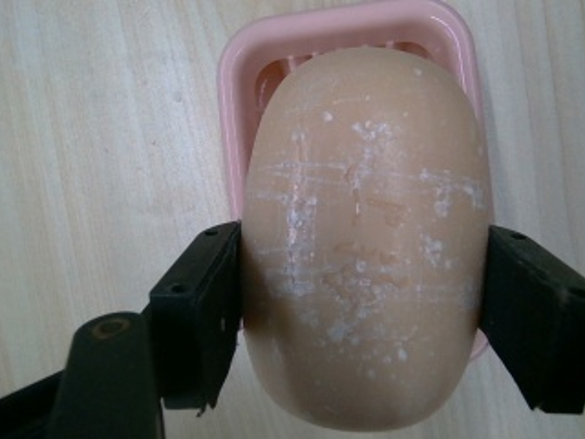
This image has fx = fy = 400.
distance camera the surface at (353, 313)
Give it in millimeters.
74
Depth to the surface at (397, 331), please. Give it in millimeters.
73
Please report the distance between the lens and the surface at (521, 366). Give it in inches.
2.9
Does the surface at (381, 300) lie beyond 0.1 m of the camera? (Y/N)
N
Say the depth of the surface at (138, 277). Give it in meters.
0.177
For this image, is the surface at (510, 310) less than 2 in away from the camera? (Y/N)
N
